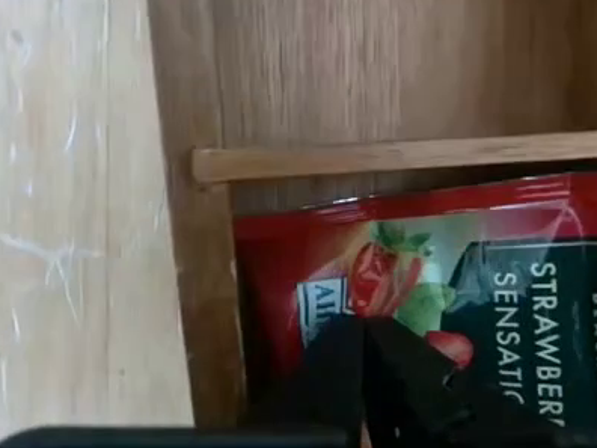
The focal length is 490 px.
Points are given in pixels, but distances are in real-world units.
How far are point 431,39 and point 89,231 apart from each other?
0.087 meters

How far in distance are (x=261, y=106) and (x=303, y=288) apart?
0.041 meters

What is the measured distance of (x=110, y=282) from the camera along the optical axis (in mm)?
111

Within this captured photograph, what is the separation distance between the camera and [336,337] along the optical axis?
87 millimetres

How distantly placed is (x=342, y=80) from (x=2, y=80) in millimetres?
72

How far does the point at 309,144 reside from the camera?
4.30 inches

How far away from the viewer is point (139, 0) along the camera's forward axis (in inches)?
4.13

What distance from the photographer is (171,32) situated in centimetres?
9.6

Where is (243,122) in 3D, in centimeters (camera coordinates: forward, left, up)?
(10.7, 1.2, 2.2)

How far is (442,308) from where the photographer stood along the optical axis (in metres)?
0.095

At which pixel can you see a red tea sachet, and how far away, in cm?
(460,294), 9.5 cm

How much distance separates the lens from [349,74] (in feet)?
0.357

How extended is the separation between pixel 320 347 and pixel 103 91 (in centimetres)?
7.1

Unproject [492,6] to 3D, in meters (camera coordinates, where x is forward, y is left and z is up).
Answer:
(0.111, -0.044, 0.049)

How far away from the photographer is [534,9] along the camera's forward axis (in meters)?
0.112
